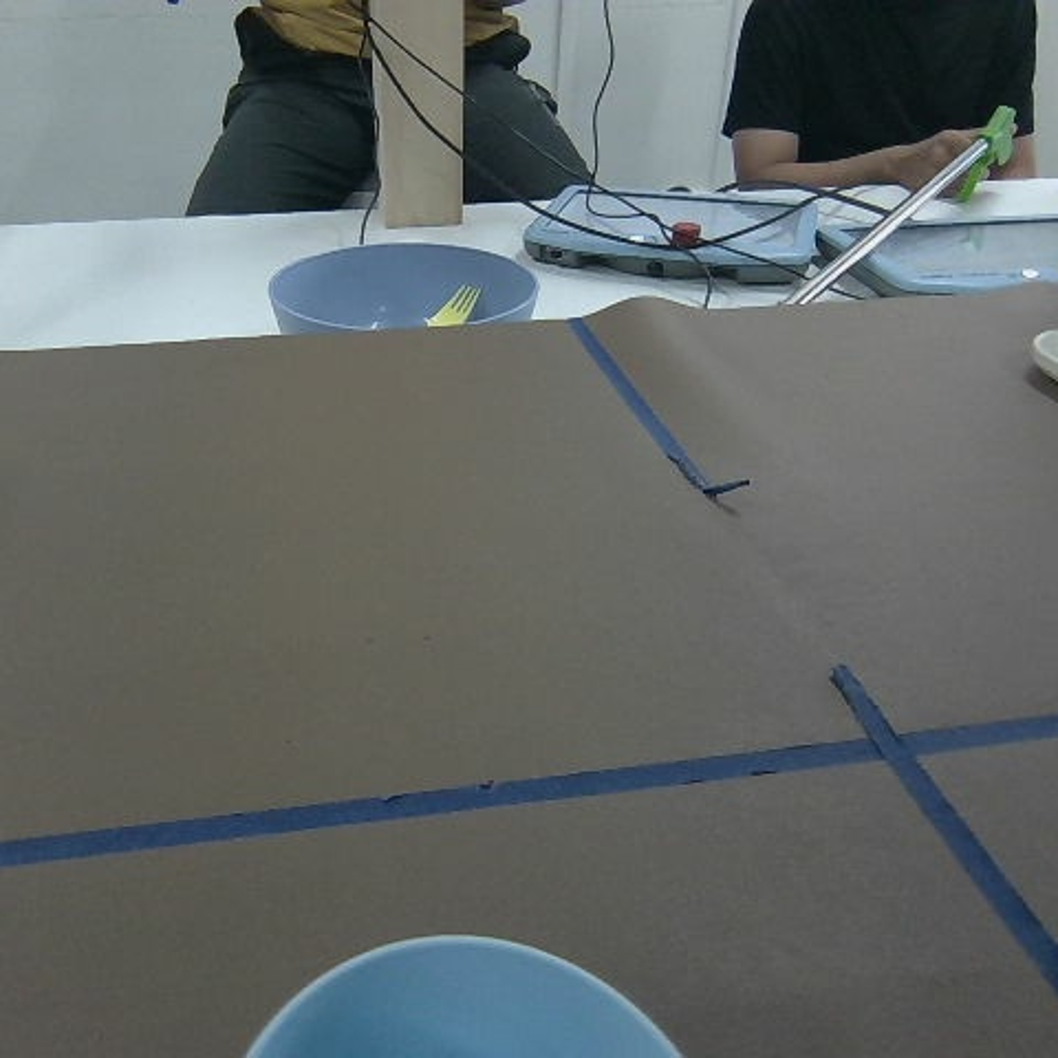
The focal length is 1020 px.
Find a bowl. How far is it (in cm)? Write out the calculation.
Position in the image: (384, 285)
Opposite edges: (269, 292), (536, 277)
Size in pixels = √((536 − 269)² + (292 − 277)²) = 267 px
Real size ≈ 19.6 cm
Depth = focal length × real size / size in pixels = 1020 × 19.6 / 267 = 74.9 cm
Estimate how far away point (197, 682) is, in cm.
36.6
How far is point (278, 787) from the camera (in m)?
0.323
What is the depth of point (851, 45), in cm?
148.7
